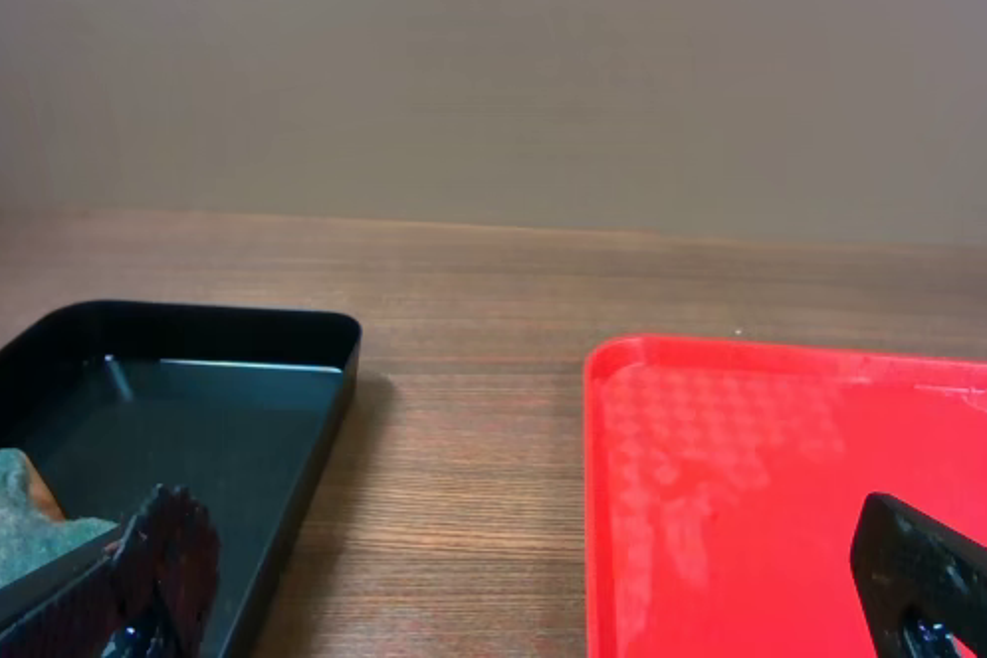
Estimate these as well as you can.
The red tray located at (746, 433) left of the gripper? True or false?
False.
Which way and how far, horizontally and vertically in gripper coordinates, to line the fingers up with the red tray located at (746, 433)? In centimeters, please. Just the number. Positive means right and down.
(12, 16)
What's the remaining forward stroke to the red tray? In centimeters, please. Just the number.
23
